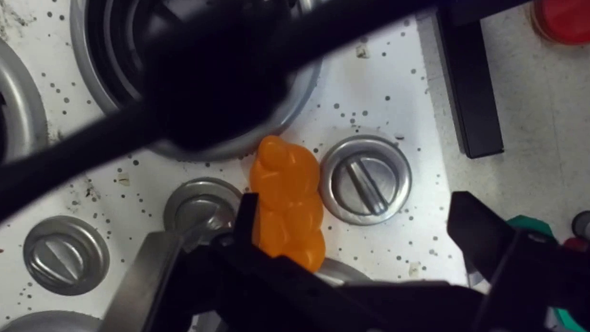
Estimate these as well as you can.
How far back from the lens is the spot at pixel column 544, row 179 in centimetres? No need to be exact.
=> It's 82 cm away.
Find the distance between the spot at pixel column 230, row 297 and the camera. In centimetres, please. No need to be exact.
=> It's about 11 cm away.
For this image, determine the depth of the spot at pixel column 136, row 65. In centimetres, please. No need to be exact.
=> Approximately 19 cm.
